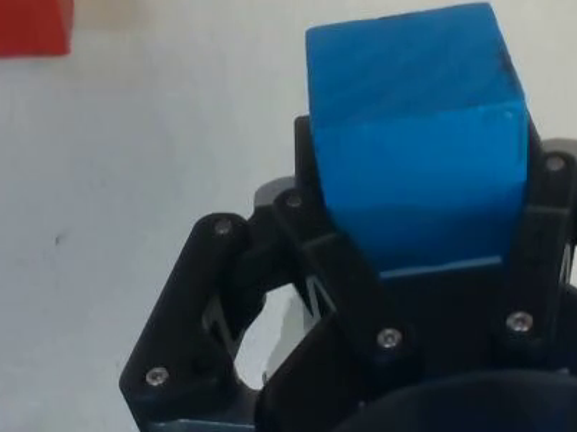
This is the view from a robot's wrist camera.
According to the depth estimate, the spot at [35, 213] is 52.7cm from the camera.
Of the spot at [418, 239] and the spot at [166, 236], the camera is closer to the spot at [418, 239].
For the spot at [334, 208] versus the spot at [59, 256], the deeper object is the spot at [59, 256].
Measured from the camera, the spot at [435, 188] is 17.0cm away.
